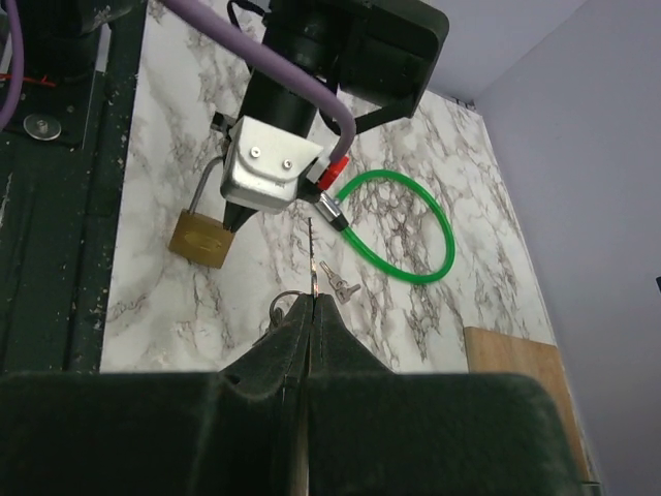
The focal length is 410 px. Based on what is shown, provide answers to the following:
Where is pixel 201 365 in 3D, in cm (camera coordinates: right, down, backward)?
(-12.6, 11.0, -38.7)

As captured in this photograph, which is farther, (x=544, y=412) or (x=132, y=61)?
(x=132, y=61)

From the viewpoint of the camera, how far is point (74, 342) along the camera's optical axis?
34.3 centimetres

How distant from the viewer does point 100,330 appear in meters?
0.36

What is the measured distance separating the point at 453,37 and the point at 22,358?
2.786 feet

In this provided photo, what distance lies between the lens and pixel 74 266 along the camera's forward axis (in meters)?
0.36

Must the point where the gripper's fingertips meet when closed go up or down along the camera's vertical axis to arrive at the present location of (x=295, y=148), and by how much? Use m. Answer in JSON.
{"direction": "up", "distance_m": 0.080}

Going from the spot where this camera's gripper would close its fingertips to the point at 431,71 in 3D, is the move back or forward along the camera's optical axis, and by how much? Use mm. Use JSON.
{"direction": "forward", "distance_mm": 125}

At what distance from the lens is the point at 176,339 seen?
0.38 metres

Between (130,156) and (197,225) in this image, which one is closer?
(197,225)

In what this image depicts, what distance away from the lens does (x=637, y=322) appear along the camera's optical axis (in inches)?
24.87

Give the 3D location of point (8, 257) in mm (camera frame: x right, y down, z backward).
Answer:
(-274, 6, -338)

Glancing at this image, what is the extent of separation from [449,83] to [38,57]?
2.544 ft

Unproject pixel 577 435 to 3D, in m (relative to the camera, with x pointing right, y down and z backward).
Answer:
(0.389, 0.295, -0.637)

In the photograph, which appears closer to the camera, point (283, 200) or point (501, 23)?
point (283, 200)

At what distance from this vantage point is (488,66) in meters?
0.88

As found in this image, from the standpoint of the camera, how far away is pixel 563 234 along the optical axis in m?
0.75

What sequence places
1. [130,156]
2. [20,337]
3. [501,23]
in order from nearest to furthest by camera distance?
[20,337]
[130,156]
[501,23]

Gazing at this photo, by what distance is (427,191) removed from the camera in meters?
0.68

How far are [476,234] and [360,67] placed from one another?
51.4cm

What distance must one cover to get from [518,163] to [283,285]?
623 millimetres

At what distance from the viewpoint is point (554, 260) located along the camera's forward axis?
759mm

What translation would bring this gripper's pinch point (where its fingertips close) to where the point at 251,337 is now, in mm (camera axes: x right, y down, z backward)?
(-79, 71, -275)

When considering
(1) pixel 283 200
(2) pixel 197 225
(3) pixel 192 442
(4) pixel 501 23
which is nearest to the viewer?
(3) pixel 192 442

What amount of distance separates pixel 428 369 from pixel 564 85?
0.62m

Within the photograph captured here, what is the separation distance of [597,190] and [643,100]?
155 mm

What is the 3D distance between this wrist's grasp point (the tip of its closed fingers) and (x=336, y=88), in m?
0.21
